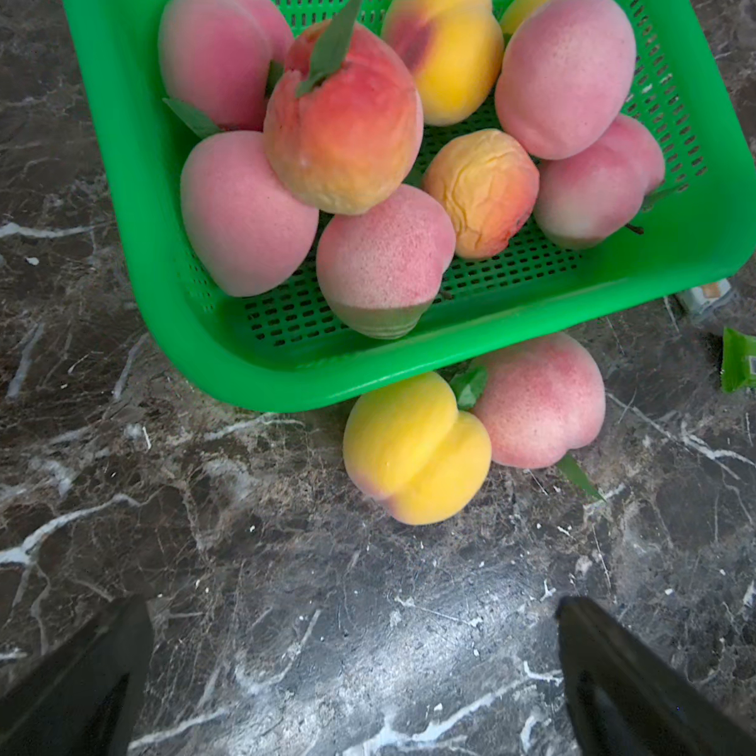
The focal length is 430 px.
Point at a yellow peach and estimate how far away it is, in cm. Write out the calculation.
Pixel: (483, 174)
Opposite edges: (458, 137), (510, 237)
Apparent span = √((510 - 458)² + (237 - 137)²) = 113 px
Real span ≈ 6.6 cm
Distance from the camera = focal length · real span / apparent span = 430 · 6.6 / 113 = 25.1 cm
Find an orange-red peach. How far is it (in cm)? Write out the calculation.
Pixel: (344, 135)
Opposite edges: (273, 91), (419, 146)
Apparent span = √((419 - 273)² + (146 - 91)²) = 156 px
Real span ≈ 6.5 cm
Distance from the camera = focal length · real span / apparent span = 430 · 6.5 / 156 = 17.9 cm
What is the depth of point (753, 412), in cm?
37.2
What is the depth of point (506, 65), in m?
0.259
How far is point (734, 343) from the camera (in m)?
0.365
